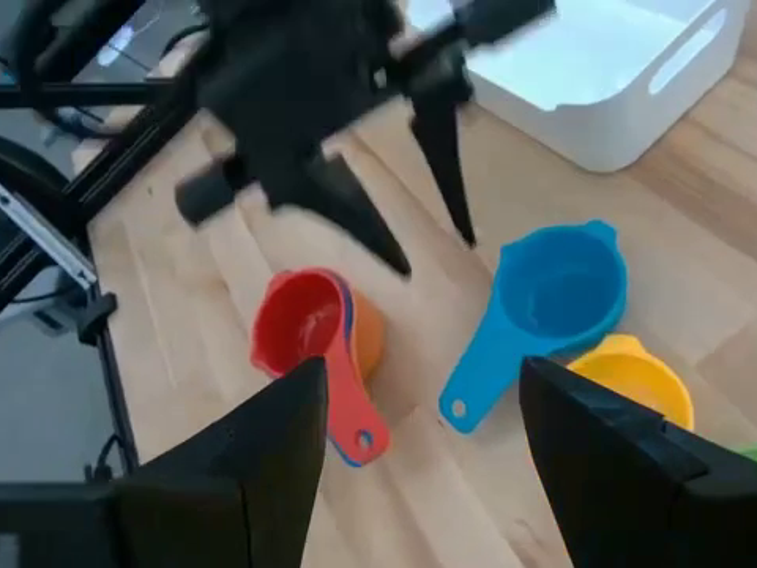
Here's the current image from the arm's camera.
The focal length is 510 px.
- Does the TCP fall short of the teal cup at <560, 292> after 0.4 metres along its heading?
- No
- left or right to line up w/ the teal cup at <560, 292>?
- Right
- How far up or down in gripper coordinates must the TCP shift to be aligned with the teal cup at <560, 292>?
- Down by 0.059 metres
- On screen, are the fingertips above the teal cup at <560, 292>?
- No
